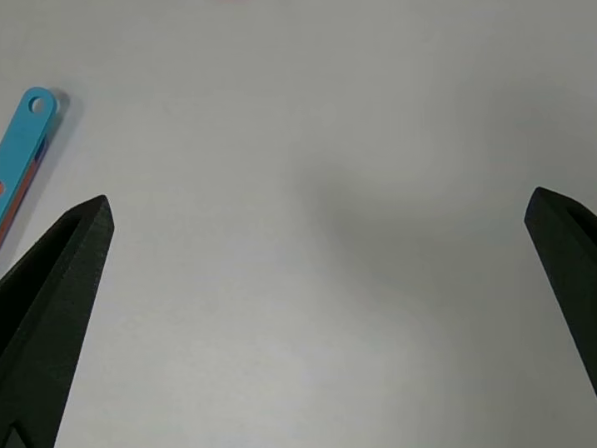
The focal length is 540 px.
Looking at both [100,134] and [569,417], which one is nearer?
[569,417]

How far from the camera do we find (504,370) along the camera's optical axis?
0.829 ft

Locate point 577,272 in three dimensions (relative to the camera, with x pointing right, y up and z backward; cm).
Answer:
(5.4, -0.9, -10.7)

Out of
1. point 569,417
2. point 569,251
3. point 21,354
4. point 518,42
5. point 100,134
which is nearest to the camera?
point 21,354

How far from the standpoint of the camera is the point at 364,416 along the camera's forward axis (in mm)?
258

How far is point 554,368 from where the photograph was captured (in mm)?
250

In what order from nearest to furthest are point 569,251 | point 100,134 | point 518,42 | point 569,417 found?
point 569,251
point 569,417
point 518,42
point 100,134

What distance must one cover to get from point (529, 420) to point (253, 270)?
0.480ft

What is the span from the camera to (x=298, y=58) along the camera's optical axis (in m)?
0.28

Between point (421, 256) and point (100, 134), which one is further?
point (100, 134)

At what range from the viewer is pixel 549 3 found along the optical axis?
27.0cm

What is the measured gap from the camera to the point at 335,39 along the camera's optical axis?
0.28 m

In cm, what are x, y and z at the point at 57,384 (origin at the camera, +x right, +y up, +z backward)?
(-4.2, -2.8, -9.2)

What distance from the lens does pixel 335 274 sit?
10.53 inches

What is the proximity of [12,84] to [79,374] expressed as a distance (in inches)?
6.56

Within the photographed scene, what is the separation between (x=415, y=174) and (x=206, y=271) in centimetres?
11.6

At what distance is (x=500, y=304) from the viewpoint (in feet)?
0.84

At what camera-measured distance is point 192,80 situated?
28.8cm

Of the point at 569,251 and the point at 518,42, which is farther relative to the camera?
the point at 518,42

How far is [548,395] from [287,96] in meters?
0.19

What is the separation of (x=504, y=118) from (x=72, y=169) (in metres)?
0.23

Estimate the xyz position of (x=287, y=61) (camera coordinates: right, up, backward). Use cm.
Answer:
(-0.6, 8.5, -28.3)

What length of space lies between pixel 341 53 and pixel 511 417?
0.636 feet
